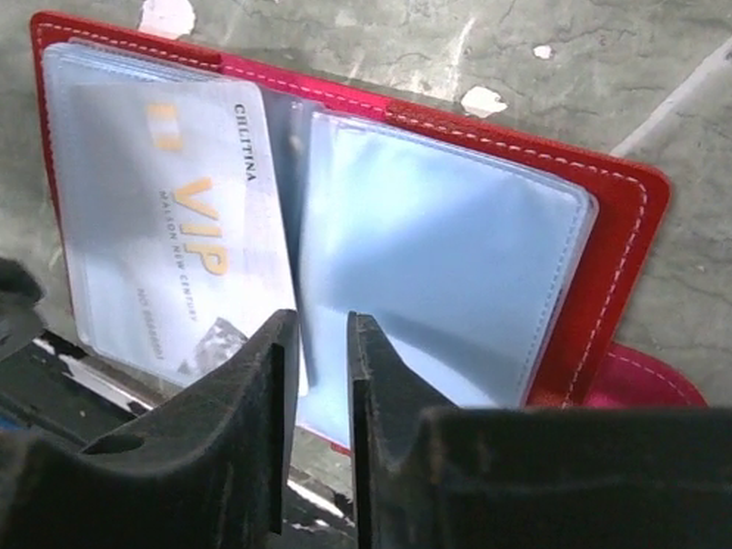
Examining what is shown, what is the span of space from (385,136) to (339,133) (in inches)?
0.41

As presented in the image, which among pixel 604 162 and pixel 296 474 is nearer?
pixel 604 162

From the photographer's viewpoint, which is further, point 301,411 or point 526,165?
point 301,411

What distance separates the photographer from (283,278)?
0.158 m

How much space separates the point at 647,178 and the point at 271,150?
8.0cm

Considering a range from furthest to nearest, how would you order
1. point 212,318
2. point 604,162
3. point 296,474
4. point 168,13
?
point 296,474, point 212,318, point 168,13, point 604,162

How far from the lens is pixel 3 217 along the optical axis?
213mm

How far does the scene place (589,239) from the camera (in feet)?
0.432

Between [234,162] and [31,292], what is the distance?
0.056m

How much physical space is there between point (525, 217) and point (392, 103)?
3.7 cm

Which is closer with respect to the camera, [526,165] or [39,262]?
[526,165]

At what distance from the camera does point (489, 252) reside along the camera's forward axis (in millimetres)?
134

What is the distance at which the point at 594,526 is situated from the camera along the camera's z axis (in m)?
0.031

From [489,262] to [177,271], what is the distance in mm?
84

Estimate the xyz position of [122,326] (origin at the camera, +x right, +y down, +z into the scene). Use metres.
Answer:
(-0.073, 0.015, 0.190)

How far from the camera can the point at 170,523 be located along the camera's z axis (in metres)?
0.049

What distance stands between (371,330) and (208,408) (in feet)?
0.156

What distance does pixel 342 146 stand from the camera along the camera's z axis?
13.9cm

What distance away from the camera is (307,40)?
0.138 m

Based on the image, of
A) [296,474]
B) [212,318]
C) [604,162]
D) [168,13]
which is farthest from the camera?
[296,474]

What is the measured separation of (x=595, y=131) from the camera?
0.123 m

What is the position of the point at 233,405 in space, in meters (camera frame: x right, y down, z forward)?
(-0.019, 0.018, 0.089)

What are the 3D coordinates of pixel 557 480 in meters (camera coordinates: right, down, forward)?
(0.010, 0.010, 0.033)
